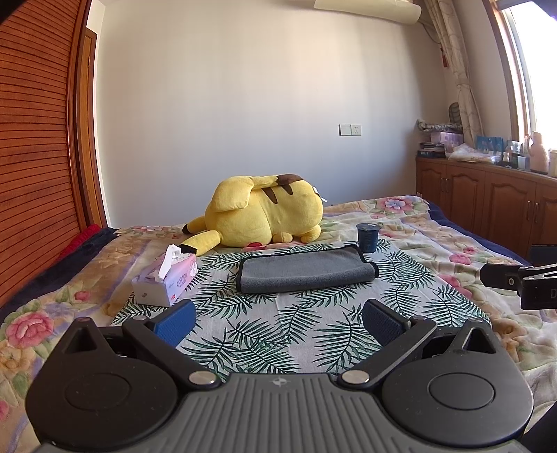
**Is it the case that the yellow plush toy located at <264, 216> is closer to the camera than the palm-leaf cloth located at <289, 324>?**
No.

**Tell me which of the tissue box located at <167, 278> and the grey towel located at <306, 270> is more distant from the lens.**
The grey towel.

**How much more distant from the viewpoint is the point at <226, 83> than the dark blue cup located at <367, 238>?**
86.7 centimeters.

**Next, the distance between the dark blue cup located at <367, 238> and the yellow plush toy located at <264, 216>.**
32.3 centimeters.

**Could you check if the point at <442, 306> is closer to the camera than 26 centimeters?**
No.

